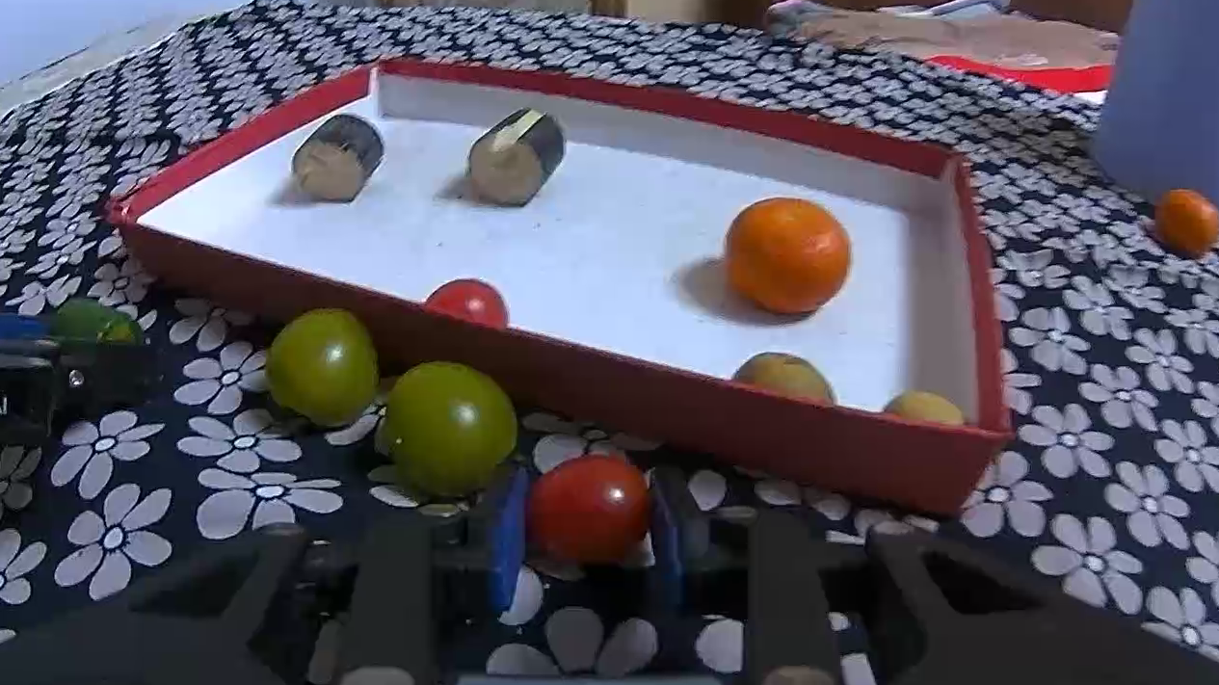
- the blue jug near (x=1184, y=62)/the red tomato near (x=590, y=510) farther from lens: blue jug
